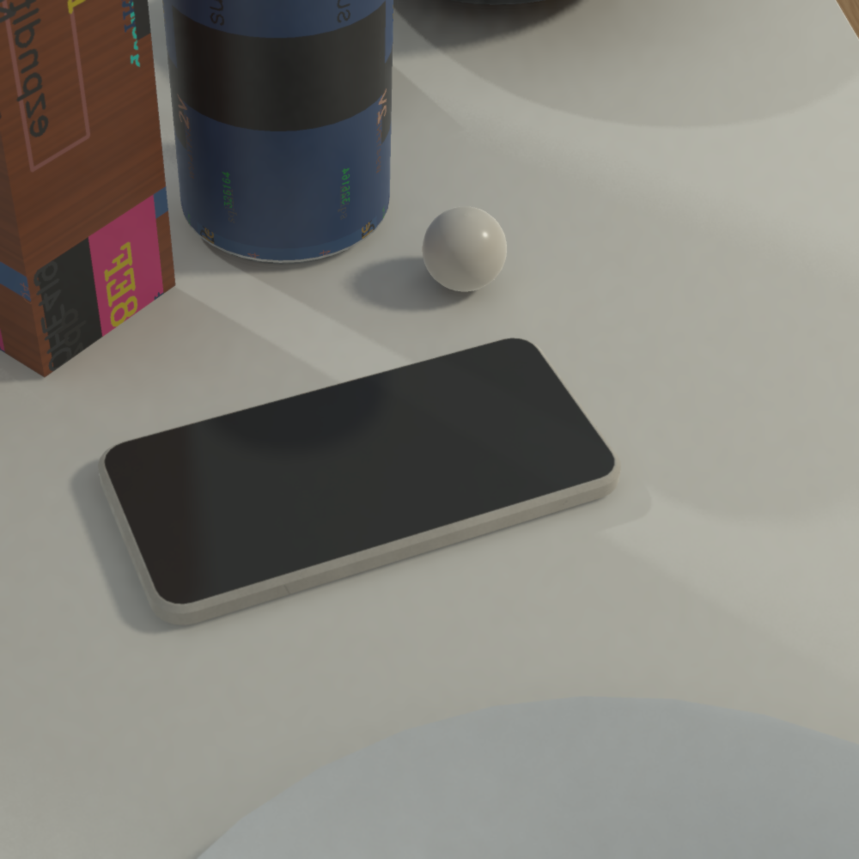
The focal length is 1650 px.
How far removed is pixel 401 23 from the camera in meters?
0.68

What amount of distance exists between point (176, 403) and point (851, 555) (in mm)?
210

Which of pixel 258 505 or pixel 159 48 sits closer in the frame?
pixel 258 505

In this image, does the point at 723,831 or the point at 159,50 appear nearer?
the point at 723,831

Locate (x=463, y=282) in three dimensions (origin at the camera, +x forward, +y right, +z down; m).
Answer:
(0.546, 0.011, -0.049)

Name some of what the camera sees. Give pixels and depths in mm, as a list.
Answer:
- ball (464, 248): 540 mm

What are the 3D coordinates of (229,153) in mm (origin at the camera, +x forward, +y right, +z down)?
(534, -65, -89)

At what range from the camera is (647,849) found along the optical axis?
39.8 centimetres

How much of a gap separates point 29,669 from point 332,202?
192 millimetres

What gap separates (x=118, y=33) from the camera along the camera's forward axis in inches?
18.78

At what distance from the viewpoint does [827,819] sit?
40.0 centimetres

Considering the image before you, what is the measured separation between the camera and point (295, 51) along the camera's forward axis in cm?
50.5

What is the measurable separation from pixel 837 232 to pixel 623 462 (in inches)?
5.76

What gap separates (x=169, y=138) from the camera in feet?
2.03

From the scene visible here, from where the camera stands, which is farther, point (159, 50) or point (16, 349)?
point (159, 50)

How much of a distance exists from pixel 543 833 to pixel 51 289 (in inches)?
8.94

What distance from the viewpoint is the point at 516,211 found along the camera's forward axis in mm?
593

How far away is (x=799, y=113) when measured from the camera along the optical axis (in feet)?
2.11
